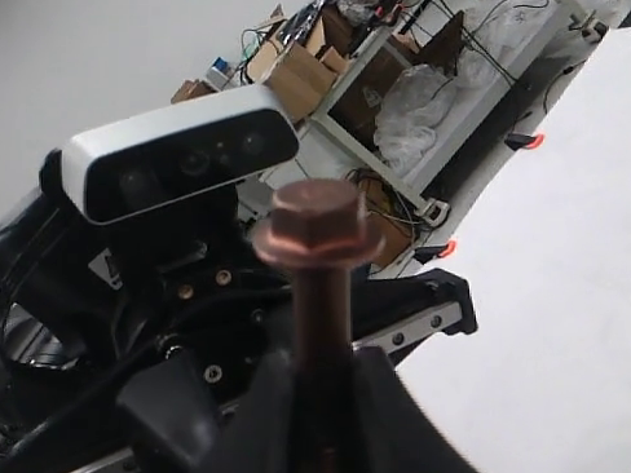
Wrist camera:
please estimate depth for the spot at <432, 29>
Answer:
2.48 metres
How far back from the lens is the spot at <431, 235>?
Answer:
2.14 metres
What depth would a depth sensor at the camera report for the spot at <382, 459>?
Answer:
0.09 metres
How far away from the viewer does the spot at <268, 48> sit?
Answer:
2.36 metres
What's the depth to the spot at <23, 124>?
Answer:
3.14 metres
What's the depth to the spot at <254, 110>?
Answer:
0.21 metres
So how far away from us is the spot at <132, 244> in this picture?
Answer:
0.24 metres
